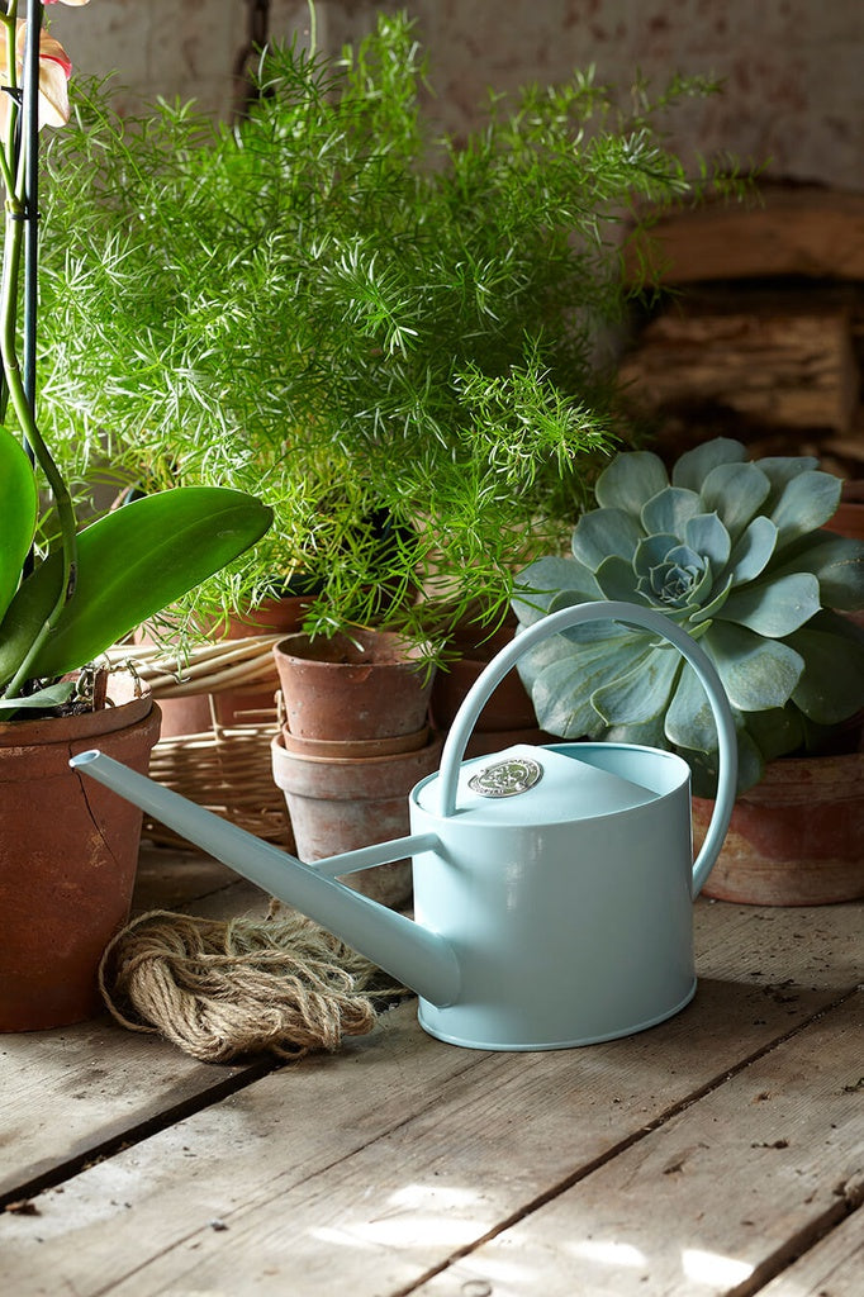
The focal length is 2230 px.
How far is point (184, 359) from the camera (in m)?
1.402
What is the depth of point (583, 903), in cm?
122.4
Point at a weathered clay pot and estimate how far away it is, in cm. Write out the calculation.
Location: (354, 808)
Edges: (273, 742), (411, 865)
Size in pixels = √((411 - 273)² + (865 - 742)²) = 185 px
Physical size ≈ 11.9 cm
Distance = focal length × physical size / size in pixels = 2230 × 11.9 / 185 = 143.4 cm
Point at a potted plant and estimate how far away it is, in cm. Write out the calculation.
Location: (355, 326)
Edges: (50, 319), (613, 326)
Size in pixels = √((613 - 50)² + (326 - 319)²) = 563 px
Physical size ≈ 37.3 cm
Distance = focal length × physical size / size in pixels = 2230 × 37.3 / 563 = 147.7 cm
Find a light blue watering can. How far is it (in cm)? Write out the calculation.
Location: (518, 872)
Edges: (82, 773), (710, 866)
Size in pixels = √((710 - 82)² + (866 - 773)²) = 635 px
Physical size ≈ 35.2 cm
Distance = focal length × physical size / size in pixels = 2230 × 35.2 / 635 = 123.6 cm
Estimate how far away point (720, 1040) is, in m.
1.244
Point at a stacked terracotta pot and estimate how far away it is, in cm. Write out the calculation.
Location: (354, 747)
Edges: (345, 636), (361, 889)
Size in pixels = √((361 - 345)² + (889 - 636)²) = 254 px
Physical size ≈ 16.3 cm
Distance = focal length × physical size / size in pixels = 2230 × 16.3 / 254 = 143.1 cm
